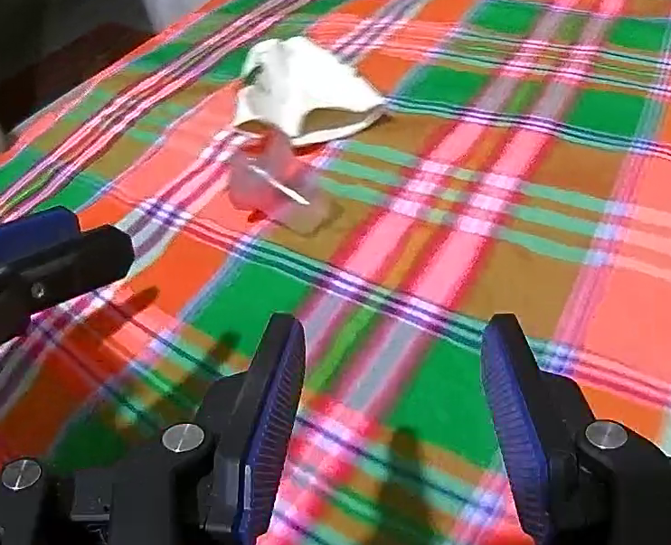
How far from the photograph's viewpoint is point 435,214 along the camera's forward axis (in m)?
0.262

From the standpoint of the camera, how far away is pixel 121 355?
0.248 metres

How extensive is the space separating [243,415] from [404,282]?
0.518 ft

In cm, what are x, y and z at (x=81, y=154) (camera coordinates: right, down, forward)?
(-20.0, -8.6, 39.6)

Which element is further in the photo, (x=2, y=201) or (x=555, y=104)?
(x=2, y=201)

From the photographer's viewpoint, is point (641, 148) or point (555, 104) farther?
point (555, 104)

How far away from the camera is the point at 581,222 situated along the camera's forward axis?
0.766 ft

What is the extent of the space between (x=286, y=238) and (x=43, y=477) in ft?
0.691

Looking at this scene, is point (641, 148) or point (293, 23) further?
point (293, 23)

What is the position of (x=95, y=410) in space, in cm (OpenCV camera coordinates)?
(-10.7, 6.4, 22.7)

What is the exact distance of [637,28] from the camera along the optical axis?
13.10 inches

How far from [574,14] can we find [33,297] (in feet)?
1.341

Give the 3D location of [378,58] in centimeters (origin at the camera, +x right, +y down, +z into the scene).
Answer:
(3.0, -15.4, 37.9)

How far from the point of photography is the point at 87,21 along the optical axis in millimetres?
2435

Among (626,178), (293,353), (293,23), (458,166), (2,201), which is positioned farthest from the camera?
(293,23)

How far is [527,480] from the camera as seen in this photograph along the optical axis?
0.262ft

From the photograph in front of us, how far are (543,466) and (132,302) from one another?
0.238m

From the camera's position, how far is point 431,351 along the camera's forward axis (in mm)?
213

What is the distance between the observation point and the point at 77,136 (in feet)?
1.369

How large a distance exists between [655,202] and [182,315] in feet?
0.754

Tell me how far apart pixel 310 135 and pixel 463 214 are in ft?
0.363

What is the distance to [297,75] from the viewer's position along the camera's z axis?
12.82 inches

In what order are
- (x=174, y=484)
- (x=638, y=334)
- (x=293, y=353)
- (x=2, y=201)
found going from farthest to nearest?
(x=2, y=201)
(x=638, y=334)
(x=293, y=353)
(x=174, y=484)
